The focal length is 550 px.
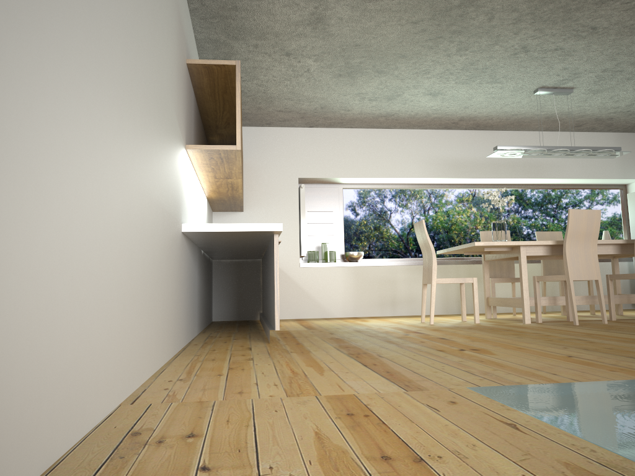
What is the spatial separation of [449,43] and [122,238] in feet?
12.4

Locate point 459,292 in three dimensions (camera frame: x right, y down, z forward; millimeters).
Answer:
(1838, 926, 7131)

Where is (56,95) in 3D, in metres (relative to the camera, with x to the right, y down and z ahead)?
(-0.58, -0.28, 1.21)

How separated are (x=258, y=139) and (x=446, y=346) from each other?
4426 millimetres

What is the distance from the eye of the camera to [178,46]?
3.46m

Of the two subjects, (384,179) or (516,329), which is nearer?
(516,329)

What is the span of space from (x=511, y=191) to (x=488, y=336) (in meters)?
4.41

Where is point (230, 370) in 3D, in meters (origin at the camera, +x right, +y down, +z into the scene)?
(-0.40, 0.68, 2.50)

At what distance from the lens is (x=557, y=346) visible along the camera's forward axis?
125 inches

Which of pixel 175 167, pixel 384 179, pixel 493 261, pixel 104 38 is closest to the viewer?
pixel 104 38

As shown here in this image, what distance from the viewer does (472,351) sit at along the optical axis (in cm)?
305

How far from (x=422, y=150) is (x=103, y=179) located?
611 cm

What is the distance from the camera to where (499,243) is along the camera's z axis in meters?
5.01

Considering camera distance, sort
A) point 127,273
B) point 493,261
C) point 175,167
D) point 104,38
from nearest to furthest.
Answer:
point 104,38, point 127,273, point 175,167, point 493,261

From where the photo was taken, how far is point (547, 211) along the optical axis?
7889mm

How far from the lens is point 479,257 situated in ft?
25.1

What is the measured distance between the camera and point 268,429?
143cm

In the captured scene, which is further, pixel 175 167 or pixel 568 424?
pixel 175 167

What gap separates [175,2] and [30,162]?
2.55 metres

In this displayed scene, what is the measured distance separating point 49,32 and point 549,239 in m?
6.70

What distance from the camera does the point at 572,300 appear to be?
4.80m

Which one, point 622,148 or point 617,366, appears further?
point 622,148

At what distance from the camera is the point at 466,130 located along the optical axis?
292 inches
